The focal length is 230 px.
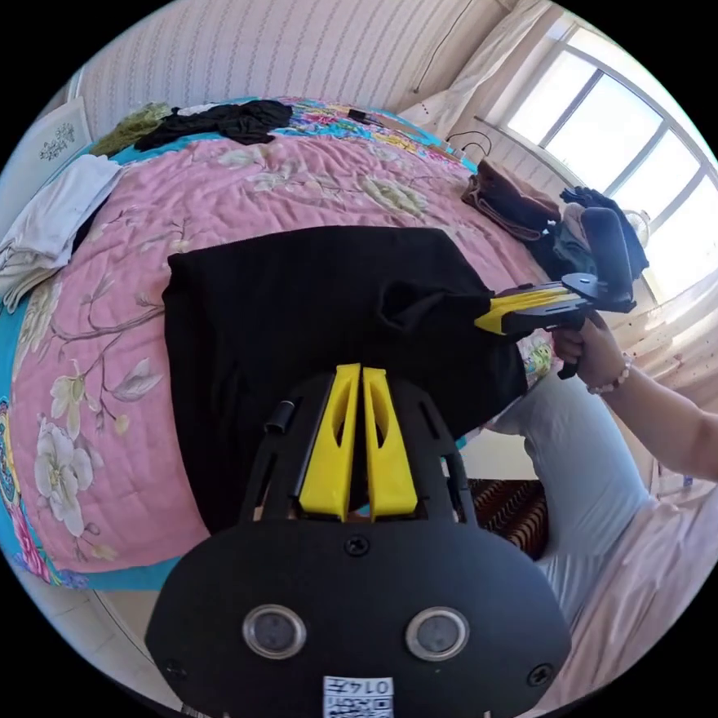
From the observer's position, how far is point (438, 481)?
0.06 m

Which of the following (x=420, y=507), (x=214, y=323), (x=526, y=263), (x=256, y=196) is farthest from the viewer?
(x=526, y=263)

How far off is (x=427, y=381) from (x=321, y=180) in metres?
0.45

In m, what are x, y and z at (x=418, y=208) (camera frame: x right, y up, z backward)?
(0.132, 0.339, -0.441)

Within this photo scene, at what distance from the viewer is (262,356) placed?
0.646ft

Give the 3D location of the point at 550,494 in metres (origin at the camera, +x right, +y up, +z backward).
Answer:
(0.348, -0.245, -0.281)

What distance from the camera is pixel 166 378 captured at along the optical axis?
0.17 metres

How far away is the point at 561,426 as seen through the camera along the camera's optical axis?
1.099ft

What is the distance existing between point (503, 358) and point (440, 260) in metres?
0.17

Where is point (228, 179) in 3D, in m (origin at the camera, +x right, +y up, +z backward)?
(-0.248, 0.340, -0.313)

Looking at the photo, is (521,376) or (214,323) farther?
(521,376)

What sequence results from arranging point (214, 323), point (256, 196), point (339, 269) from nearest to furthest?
point (214, 323) < point (339, 269) < point (256, 196)

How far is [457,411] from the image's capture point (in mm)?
265

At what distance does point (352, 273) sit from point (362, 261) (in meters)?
0.03

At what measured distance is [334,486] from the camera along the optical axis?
63 mm

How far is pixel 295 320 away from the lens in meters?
0.22

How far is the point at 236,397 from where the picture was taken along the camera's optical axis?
17.9cm

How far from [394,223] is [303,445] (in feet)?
1.44

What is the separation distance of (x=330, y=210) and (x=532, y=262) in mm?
601

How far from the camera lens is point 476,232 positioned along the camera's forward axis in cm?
46.6

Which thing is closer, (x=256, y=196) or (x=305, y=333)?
(x=305, y=333)

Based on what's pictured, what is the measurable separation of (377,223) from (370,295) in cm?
21.7

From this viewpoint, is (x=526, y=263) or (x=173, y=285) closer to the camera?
(x=173, y=285)
